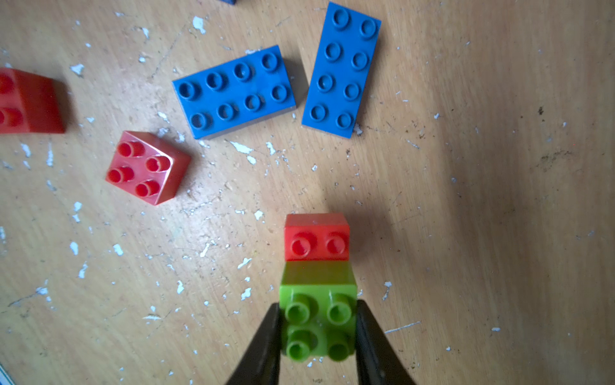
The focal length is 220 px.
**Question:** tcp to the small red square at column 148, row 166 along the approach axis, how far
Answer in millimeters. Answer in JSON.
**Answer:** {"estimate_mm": 54}

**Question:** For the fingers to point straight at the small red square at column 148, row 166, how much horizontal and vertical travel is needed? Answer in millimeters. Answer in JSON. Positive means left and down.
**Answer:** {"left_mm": 95, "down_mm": -44}

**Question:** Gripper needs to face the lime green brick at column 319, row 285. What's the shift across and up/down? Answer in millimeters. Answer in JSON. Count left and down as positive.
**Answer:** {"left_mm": -3, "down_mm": -23}

